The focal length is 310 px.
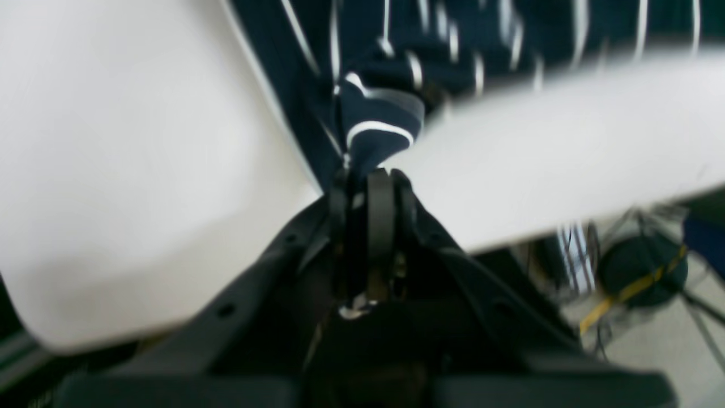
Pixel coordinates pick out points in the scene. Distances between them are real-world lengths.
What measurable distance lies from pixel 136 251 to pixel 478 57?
0.837 ft

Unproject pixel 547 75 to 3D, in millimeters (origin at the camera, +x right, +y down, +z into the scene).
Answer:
(88, -65, 151)

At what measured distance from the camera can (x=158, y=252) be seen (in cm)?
21.7

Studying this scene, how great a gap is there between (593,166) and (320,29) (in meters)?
0.16

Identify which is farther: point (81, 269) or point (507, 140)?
point (81, 269)

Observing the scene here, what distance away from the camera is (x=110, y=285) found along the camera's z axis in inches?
9.09

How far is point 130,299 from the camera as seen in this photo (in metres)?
0.23

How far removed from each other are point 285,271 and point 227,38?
0.16 meters

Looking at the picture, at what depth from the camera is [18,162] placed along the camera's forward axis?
22.1cm

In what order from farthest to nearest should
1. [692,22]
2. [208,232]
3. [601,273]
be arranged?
[601,273], [208,232], [692,22]

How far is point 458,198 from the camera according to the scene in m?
0.17

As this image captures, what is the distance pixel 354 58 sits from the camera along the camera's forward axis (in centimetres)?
15.9

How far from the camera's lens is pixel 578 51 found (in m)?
0.15

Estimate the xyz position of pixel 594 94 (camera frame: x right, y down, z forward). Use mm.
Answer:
(111, -55, 150)

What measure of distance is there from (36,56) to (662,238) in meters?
1.32

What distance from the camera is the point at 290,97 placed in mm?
172

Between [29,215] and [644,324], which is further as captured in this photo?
[644,324]

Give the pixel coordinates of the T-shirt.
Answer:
[379, 121]
